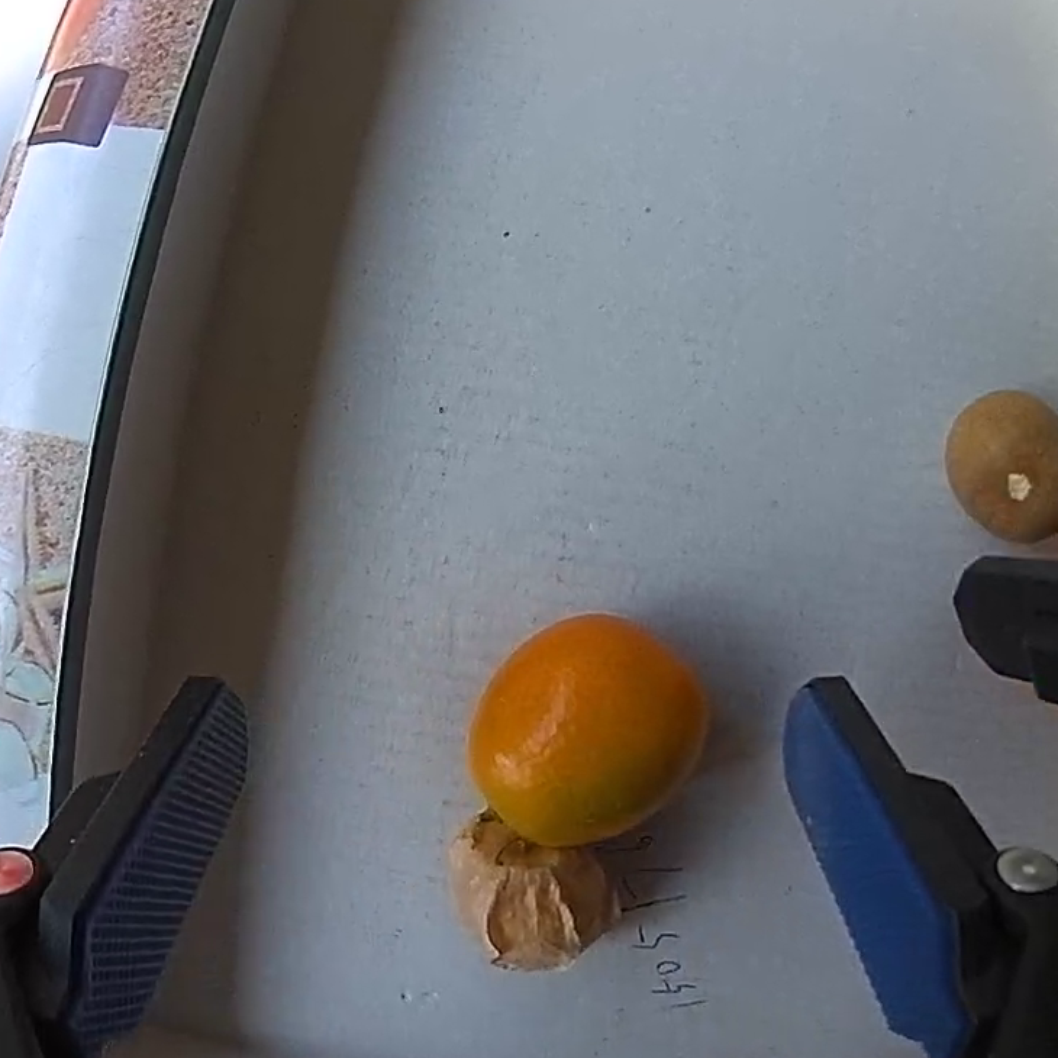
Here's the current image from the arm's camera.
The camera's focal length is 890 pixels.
The real-world width of the small orange @ <587, 729> is close to 3.6 cm.
Of the small orange @ <587, 729> and the tan round fruit @ <1013, 468>, the shallower in depth is the small orange.
In this image, the depth of the white tray is roughly 16.7 cm.
